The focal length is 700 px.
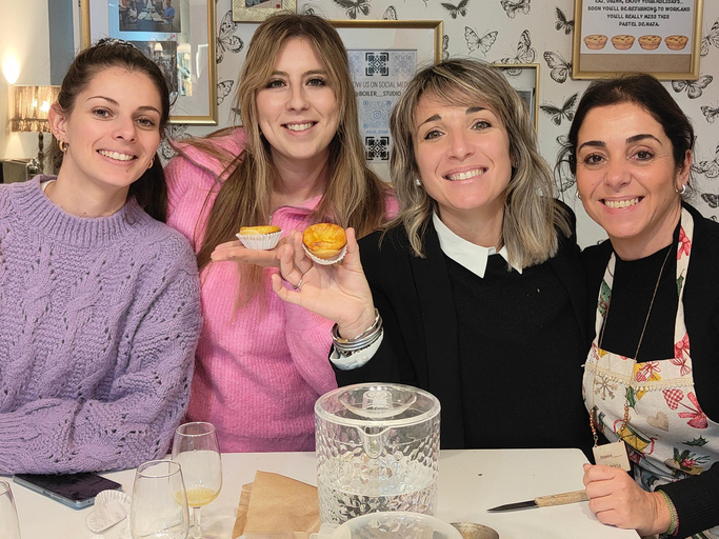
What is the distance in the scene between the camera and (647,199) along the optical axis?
5.41 feet

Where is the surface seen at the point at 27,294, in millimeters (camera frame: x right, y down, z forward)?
(-791, 59, 1683)

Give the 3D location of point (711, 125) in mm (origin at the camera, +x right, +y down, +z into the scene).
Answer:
(1560, -637, 3064)

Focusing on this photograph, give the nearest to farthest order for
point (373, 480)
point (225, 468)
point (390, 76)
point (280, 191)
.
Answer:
1. point (373, 480)
2. point (225, 468)
3. point (280, 191)
4. point (390, 76)

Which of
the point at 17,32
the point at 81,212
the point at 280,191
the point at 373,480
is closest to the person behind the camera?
the point at 373,480

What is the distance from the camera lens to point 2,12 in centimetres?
481

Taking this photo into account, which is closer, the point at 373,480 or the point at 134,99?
the point at 373,480

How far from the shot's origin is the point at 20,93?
458 centimetres

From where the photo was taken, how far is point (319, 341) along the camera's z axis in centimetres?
186

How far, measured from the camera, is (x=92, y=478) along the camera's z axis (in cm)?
148

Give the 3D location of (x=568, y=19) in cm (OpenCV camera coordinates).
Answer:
(91, -109, 302)

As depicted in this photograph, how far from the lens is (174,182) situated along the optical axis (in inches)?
83.4

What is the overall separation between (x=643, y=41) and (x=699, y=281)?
1.81 metres

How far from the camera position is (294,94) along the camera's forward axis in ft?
6.65

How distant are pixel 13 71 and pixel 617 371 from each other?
4790 millimetres

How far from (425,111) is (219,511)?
112 cm

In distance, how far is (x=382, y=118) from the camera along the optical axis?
10.3ft

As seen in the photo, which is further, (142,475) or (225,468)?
(225,468)

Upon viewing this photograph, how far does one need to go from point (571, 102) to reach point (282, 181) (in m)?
1.51

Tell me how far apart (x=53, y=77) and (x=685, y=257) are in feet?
15.2

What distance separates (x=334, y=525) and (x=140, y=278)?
0.97 meters

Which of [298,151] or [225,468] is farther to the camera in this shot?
[298,151]

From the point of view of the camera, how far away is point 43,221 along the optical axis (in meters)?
1.74
